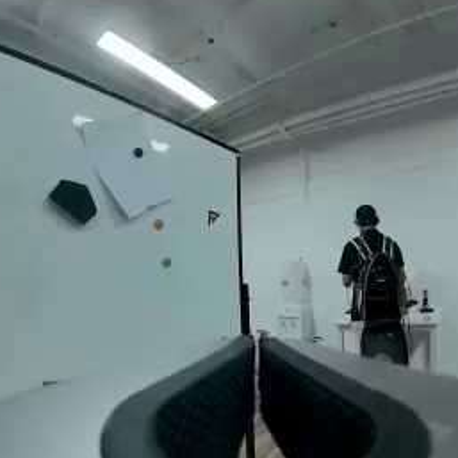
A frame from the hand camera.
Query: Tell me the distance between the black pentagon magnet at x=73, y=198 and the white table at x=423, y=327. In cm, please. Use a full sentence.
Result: In the real scene, the black pentagon magnet at x=73, y=198 and the white table at x=423, y=327 are separated by 236.0 centimetres, point to point.
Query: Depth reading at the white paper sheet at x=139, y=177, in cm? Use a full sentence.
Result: The distance from the camera to the white paper sheet at x=139, y=177 is 79.4 centimetres.
